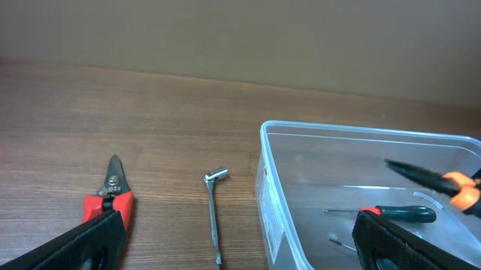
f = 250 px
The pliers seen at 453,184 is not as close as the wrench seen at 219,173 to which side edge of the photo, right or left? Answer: Left
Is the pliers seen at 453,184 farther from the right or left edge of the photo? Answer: Left
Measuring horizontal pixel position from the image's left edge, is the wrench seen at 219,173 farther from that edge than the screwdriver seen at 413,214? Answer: No
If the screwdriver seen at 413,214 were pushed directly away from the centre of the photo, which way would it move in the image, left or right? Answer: Right
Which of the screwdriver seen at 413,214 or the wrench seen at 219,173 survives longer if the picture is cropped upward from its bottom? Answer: The wrench
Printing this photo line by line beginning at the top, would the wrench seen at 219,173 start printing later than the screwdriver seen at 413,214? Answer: No
